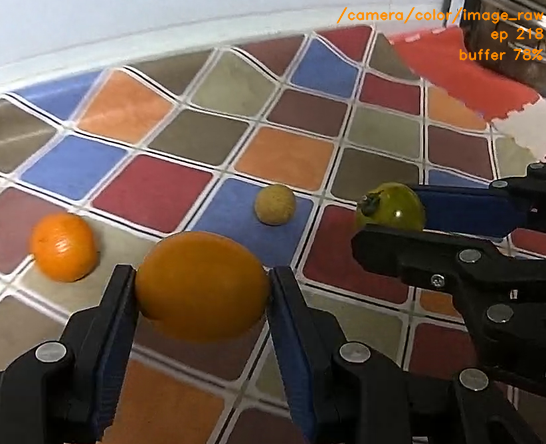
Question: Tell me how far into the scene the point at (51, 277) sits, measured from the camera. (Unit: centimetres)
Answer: Around 20.6 centimetres.

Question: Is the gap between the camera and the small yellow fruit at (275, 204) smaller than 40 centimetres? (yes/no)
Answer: Yes.

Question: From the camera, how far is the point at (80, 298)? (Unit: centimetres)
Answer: Around 21.3 centimetres.

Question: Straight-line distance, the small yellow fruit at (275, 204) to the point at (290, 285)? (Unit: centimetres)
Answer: Around 14.9 centimetres.

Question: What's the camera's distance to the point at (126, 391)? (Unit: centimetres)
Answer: Around 18.1 centimetres.

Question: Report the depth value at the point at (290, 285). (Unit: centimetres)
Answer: Around 10.9 centimetres.

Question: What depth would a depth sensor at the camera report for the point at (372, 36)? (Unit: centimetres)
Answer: Around 46.1 centimetres.

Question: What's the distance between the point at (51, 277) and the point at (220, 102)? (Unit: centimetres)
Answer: Around 23.4 centimetres.

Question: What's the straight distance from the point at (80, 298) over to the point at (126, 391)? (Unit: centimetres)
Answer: Around 6.4 centimetres.

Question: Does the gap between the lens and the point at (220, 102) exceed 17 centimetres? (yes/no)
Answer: Yes.

